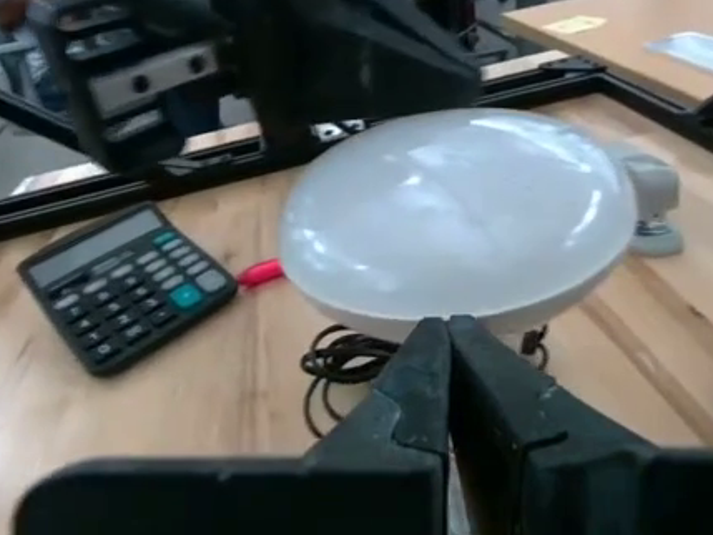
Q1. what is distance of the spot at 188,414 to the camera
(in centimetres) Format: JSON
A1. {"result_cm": 32.6}

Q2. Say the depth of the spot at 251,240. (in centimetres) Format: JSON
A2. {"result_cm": 47.7}

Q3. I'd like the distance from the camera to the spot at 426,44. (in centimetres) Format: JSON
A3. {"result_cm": 17.0}

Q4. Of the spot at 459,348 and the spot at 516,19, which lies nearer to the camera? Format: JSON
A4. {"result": "spot at 459,348"}

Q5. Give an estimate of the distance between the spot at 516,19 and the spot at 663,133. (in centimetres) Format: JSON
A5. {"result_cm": 54.4}

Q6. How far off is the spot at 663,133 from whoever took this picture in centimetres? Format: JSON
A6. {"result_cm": 47.9}

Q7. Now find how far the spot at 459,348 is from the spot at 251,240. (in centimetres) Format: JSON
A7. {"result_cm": 40.5}

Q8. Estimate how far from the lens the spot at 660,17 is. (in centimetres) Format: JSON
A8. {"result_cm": 78.1}

